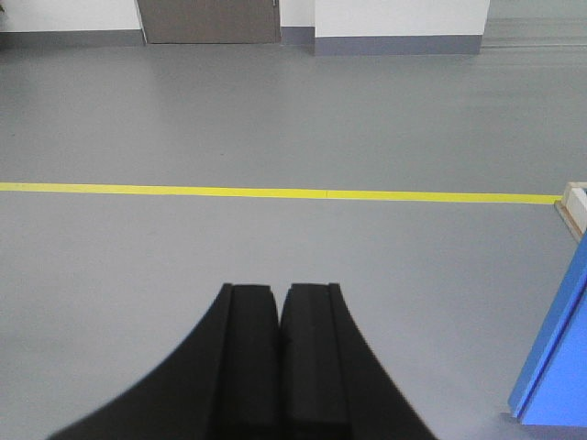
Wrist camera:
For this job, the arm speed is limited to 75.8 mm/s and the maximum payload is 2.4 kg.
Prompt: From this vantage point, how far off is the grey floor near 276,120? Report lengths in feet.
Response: 7.0

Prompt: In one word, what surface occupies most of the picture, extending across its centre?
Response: Floor

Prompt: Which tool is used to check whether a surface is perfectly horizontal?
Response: A spirit level

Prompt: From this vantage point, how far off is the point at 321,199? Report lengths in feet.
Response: 5.3

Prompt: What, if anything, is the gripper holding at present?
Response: Nothing

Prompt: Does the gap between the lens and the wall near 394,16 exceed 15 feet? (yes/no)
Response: no

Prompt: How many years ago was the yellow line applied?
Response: The age of the yellow line cannot be determined from the photo.

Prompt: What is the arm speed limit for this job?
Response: 75.8 mm/s

